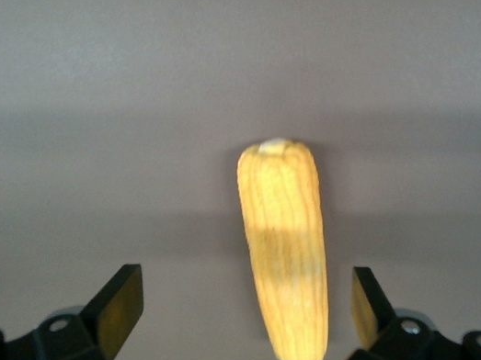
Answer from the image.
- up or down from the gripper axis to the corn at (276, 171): up
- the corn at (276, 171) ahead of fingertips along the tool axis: 46 mm
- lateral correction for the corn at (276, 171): right
